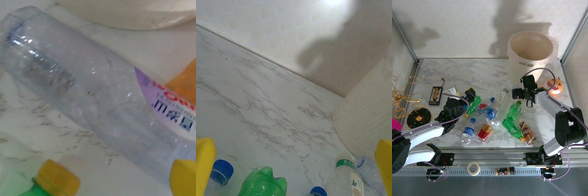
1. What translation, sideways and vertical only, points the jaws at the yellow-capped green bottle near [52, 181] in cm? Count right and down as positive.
[-1.0, +4.6]
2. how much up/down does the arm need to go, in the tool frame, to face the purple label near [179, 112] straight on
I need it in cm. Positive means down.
-0.6
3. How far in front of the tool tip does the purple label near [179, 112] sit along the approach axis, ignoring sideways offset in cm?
3.6
